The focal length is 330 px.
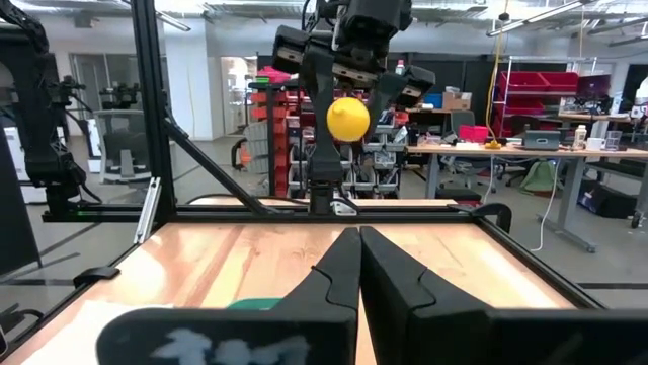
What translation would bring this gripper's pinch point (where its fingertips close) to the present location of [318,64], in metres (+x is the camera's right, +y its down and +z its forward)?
(-0.017, -0.142, 0.228)

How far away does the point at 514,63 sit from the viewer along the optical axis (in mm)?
4055

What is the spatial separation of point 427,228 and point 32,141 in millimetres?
857

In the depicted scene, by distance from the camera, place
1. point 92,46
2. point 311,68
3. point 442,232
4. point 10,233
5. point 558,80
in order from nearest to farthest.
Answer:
1. point 311,68
2. point 442,232
3. point 10,233
4. point 558,80
5. point 92,46

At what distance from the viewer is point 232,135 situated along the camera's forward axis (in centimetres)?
510.0

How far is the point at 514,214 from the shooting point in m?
3.315

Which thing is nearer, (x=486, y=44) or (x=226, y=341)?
(x=226, y=341)

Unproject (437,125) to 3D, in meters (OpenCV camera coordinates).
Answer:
(1.262, -0.662, 3.655)

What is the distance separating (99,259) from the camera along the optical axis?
2.229 meters

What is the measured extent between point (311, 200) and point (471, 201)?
8.026 feet

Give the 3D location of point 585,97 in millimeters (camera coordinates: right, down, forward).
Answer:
(2860, -949, 3552)

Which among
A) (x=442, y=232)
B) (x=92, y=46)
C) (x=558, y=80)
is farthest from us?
(x=92, y=46)

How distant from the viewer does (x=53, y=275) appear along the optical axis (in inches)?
79.26

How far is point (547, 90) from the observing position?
365.6 cm

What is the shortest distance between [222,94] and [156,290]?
4.841 metres

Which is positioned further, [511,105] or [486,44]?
[486,44]

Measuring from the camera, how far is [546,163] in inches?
141.62

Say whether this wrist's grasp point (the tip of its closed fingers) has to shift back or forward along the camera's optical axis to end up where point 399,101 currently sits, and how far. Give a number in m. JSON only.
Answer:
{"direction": "forward", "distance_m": 0.297}

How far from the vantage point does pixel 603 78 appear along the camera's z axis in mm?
3510

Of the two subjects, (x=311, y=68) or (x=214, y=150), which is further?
(x=214, y=150)

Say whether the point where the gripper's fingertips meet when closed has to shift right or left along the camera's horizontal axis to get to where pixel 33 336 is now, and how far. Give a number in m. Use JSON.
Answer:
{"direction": "left", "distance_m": 0.361}

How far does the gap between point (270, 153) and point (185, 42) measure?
314.6 centimetres

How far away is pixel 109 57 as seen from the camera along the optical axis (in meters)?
4.326

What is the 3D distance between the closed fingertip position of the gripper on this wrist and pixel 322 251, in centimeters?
52.5

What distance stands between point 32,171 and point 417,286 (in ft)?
2.904

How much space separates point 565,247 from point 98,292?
314.1cm

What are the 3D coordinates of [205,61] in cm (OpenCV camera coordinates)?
(-173.1, -177.1, 468.9)
